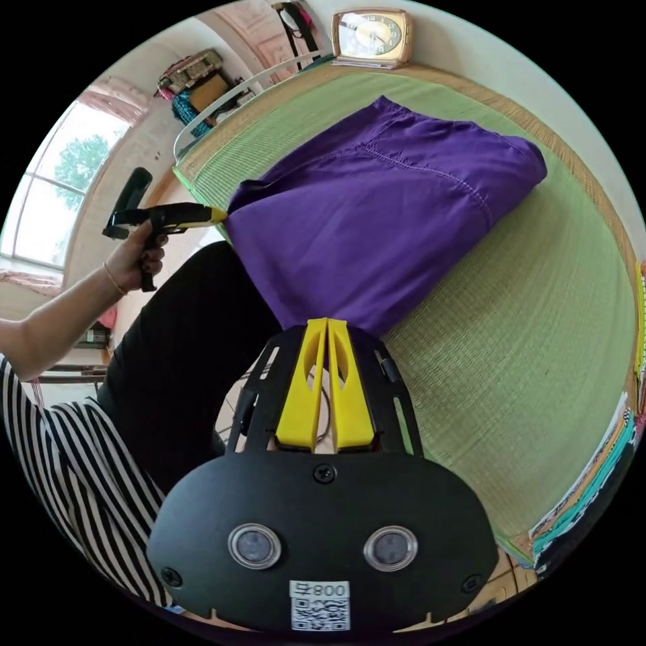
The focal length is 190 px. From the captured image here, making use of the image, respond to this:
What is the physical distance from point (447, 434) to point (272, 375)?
0.20m

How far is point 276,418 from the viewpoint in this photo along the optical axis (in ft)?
0.21

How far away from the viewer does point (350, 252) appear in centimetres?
16.7

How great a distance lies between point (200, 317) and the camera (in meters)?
0.21

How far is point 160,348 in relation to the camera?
0.18m

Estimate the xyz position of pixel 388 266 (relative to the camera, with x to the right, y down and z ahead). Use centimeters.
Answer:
(5.6, -5.5, 15.6)

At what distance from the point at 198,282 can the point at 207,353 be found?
95mm

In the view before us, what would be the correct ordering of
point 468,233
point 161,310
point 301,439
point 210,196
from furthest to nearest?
point 210,196
point 161,310
point 468,233
point 301,439

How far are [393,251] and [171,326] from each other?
26.5 centimetres

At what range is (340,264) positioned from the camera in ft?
0.56

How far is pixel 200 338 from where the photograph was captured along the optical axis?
209 millimetres

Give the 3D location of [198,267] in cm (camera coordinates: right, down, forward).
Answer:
(-17.7, -8.5, 22.0)

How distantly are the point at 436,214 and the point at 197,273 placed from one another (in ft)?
0.96

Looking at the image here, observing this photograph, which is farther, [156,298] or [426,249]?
[156,298]

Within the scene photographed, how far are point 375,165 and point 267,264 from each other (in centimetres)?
18.0

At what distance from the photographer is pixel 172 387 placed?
0.18 meters

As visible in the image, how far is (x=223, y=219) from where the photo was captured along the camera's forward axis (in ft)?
0.69

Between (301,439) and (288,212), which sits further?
(288,212)

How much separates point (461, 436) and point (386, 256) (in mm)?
207

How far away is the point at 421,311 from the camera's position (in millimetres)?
181

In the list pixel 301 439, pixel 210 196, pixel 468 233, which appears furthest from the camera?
pixel 210 196

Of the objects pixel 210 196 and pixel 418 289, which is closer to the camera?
pixel 418 289

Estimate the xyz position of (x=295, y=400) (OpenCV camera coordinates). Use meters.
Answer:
(-0.012, 0.028, 0.072)
